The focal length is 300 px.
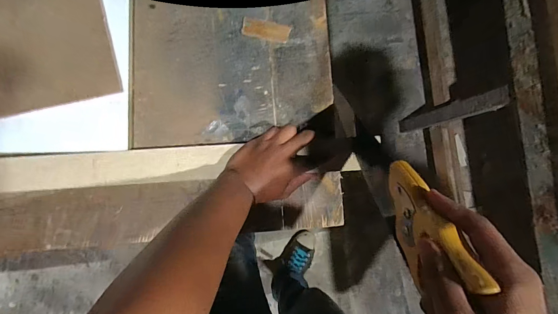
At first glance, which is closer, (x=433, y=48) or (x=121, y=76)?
(x=121, y=76)

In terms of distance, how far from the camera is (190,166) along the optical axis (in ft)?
1.458

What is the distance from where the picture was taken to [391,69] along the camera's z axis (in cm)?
124.2

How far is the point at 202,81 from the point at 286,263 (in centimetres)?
88.5

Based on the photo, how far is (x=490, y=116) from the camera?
1148mm

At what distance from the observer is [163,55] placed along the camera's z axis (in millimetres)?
469

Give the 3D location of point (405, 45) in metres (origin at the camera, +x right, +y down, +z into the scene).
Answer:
(0.521, -0.458, 1.237)

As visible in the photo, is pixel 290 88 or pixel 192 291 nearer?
pixel 192 291

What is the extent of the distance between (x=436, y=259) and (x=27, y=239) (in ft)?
1.781

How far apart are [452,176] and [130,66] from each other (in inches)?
40.43

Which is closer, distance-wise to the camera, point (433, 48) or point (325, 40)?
point (325, 40)

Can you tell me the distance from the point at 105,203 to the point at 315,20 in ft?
1.400

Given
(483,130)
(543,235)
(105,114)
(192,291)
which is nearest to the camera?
(192,291)

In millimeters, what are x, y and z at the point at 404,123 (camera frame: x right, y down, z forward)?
(498, -133, 1193)

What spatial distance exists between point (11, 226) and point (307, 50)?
52.4 cm

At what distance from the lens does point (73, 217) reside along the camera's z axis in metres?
0.453

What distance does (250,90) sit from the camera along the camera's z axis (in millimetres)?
468

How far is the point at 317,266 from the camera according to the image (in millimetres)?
1213

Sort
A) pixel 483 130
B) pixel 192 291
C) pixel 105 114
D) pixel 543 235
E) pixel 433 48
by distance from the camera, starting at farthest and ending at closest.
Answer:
pixel 483 130 > pixel 433 48 > pixel 543 235 > pixel 105 114 > pixel 192 291

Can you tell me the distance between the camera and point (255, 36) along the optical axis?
0.471 m

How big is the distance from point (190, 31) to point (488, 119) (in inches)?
46.03

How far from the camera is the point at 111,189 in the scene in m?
0.446

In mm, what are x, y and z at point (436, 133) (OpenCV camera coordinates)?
(553, -83, 1056)
